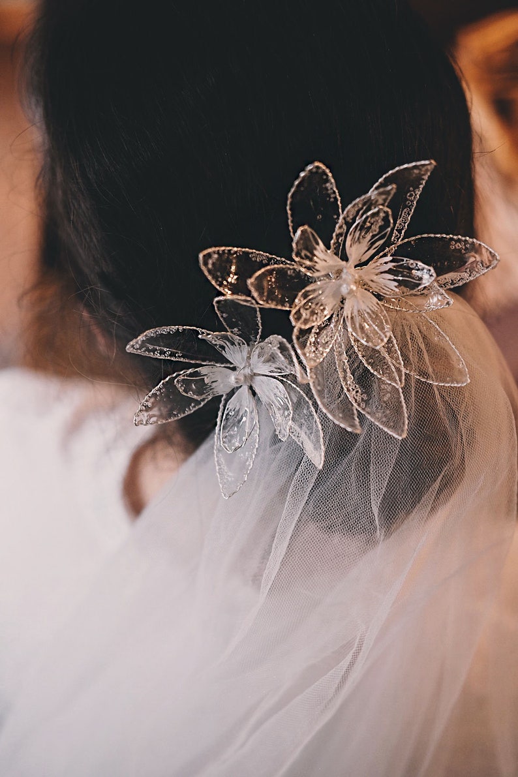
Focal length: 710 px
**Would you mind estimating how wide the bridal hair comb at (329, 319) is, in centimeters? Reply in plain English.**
In reality, the bridal hair comb at (329, 319) is 9.3 centimeters wide.

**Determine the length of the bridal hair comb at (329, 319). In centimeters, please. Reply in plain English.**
The longest measurement of the bridal hair comb at (329, 319) is around 13.8 centimeters.

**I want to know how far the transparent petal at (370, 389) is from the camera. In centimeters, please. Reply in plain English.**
In this image, the depth of the transparent petal at (370, 389) is roughly 27.5 centimeters.

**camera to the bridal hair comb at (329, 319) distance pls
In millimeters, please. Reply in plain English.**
The bridal hair comb at (329, 319) is at a depth of 261 millimeters.

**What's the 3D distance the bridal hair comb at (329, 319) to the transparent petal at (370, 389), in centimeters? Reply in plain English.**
Between the bridal hair comb at (329, 319) and the transparent petal at (370, 389), the distance is 3.4 centimeters.

